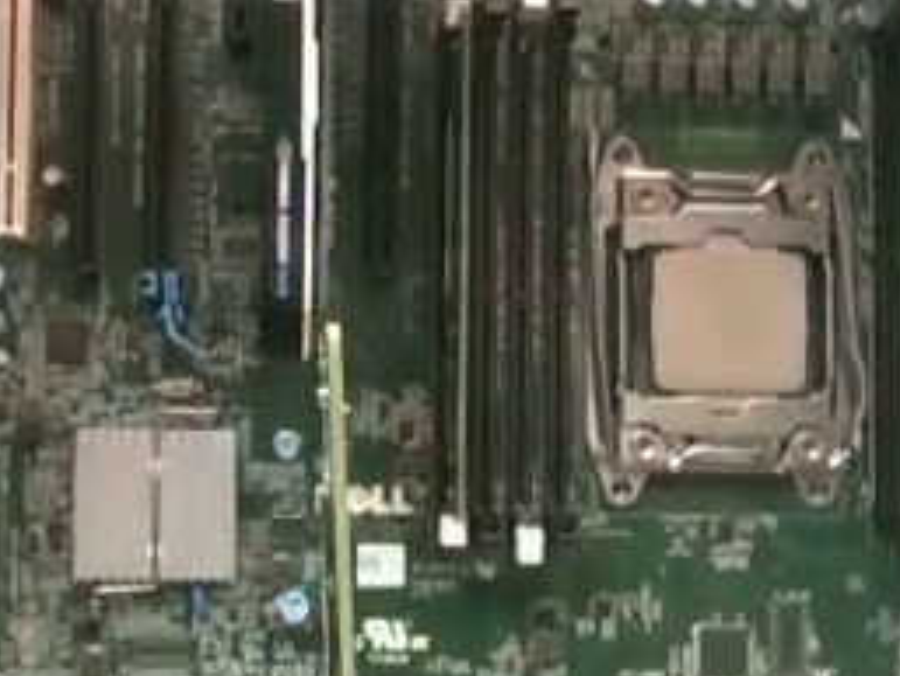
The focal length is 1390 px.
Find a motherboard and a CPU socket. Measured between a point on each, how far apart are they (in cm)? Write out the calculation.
Motherboard: at (628, 124), depth ~ 39.1 cm
CPU socket: at (730, 359), depth ~ 38.2 cm
Offset in the image plane ~ 7.1 cm
Depth offset = 39.1 - 38.2 = 0.9 cm
Total distance = sqrt(offset in the image plane**2 + depth offset**2) = sqrt(7.1**2 + 0.9**2) = 7.2 cm
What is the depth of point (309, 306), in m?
0.318
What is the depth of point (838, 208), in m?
0.389
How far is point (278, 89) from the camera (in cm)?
31.9
